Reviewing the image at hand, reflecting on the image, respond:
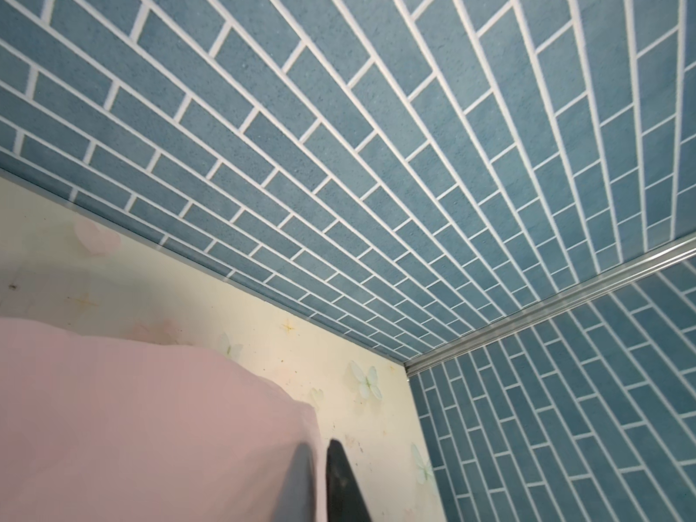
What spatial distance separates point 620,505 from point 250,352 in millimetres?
741

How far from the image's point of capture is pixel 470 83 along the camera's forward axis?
0.378 metres

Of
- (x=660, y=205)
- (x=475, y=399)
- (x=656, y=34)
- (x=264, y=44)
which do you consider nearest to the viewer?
(x=264, y=44)

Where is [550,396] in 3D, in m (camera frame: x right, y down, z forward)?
(0.464, 0.298, 0.712)

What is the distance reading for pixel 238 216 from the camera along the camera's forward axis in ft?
1.468

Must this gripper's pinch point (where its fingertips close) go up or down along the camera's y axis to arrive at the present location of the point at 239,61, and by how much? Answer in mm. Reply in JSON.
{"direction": "up", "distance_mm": 254}

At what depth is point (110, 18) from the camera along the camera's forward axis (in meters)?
0.271

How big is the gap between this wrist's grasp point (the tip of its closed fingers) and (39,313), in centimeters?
37.1

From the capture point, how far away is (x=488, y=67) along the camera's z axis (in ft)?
1.215

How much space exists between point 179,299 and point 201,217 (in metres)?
0.122

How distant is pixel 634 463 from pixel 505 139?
0.627m

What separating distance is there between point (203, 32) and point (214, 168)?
139 millimetres

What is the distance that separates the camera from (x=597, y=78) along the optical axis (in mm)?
404

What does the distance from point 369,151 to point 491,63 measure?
0.513ft

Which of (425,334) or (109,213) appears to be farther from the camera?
(425,334)

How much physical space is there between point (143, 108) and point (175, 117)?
1.34 inches

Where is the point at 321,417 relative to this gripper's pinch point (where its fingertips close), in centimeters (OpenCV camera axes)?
(-4.1, 21.1, 42.6)

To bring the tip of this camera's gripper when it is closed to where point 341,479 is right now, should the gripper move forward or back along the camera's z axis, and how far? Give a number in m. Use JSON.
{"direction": "back", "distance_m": 0.018}

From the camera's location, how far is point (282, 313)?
57.7cm

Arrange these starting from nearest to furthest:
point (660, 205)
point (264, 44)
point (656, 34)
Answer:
1. point (264, 44)
2. point (656, 34)
3. point (660, 205)

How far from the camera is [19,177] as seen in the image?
0.345 meters

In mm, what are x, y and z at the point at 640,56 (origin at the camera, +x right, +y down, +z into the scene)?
(329, -215, 396)

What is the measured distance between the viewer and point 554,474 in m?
0.645

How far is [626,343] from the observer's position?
678mm

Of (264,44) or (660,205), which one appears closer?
(264,44)

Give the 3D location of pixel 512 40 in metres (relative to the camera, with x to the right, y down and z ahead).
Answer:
(0.172, -0.219, 0.356)

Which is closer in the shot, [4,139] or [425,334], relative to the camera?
[4,139]
